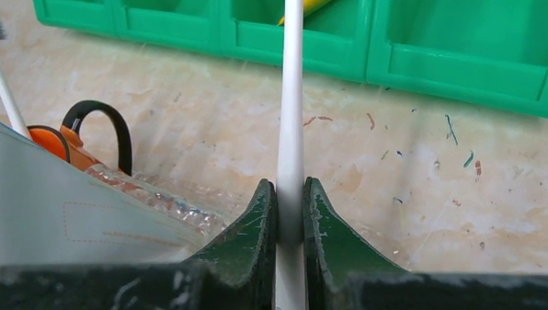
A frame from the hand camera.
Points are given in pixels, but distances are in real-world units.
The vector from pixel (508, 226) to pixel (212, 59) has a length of 27.0 centimetres.
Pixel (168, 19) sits 33.8 centimetres from the camera.
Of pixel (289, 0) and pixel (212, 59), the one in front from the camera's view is pixel (289, 0).
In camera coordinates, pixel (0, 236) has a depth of 10.9 centimetres.
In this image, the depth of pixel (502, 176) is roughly 23.6 centimetres.
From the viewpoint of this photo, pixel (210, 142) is 31.9 centimetres away.
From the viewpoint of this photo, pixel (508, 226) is 22.2 centimetres away.
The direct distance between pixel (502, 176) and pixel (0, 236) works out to 24.7 centimetres.
